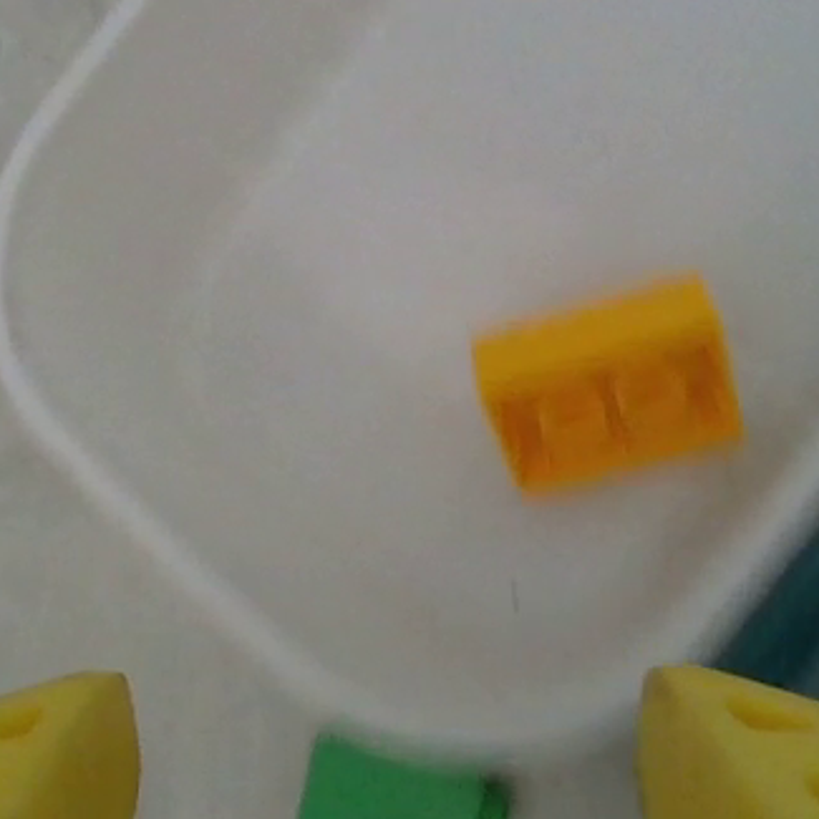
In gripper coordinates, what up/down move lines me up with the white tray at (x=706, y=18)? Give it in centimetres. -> up: 4.0 cm
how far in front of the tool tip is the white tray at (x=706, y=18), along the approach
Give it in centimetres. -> approximately 17.2 cm
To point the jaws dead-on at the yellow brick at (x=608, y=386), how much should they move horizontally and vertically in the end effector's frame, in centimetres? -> right: 4.6 cm and down: 2.2 cm
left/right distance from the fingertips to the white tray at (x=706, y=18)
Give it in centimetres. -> right: 7.6 cm
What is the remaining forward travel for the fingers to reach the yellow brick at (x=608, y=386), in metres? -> approximately 0.108 m
